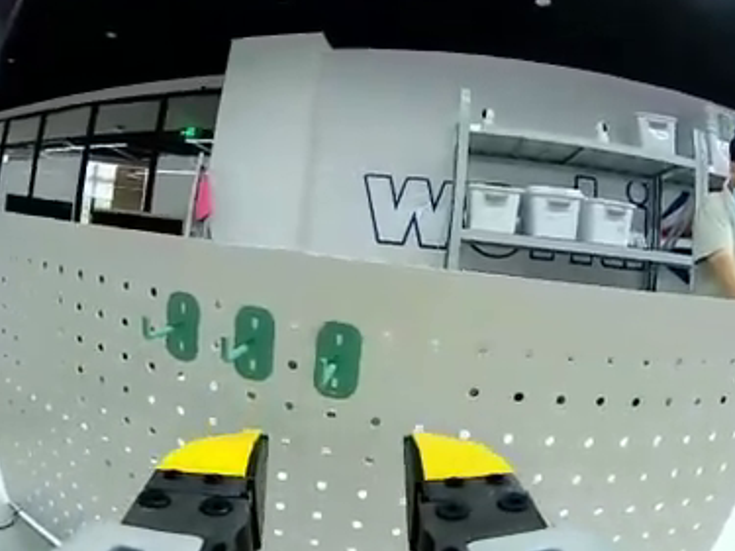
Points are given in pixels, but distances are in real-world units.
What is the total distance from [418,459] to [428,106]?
9.460ft

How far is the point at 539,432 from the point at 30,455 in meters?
0.454

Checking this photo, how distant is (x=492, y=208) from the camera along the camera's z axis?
203.1cm

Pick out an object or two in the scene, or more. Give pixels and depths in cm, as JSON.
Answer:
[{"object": "white pegboard", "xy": [541, 436], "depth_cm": 21.0}]

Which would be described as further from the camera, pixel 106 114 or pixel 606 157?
pixel 106 114

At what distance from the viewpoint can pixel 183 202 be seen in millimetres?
3474

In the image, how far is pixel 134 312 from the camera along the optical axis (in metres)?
0.249

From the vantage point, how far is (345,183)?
278.5cm

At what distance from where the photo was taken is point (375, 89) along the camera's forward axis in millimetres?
2737

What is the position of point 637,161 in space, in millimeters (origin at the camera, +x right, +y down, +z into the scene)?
(1649, -637, 2048)

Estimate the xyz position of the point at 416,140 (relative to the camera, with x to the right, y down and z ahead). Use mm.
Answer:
(344, -911, 2703)

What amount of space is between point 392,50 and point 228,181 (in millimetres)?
1537

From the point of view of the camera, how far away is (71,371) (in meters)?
0.266

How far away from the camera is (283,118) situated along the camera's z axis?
2.629 m

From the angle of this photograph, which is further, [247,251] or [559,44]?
[559,44]

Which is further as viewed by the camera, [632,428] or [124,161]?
[124,161]

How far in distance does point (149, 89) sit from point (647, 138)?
4.358 meters

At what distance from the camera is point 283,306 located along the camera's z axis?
0.753 ft
